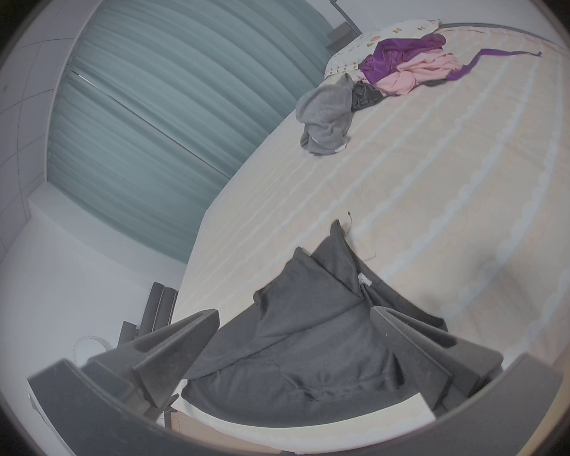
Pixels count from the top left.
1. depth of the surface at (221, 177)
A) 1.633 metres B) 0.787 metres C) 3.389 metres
A)
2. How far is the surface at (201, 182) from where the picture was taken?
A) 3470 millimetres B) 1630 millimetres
B)
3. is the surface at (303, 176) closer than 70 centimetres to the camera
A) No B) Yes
B)
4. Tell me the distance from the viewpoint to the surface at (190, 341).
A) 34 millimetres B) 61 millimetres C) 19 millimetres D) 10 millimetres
B)
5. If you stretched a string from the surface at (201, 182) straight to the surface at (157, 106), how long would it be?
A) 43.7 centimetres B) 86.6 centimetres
B)
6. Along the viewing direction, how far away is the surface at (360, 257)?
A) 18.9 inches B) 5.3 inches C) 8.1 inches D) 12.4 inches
C)
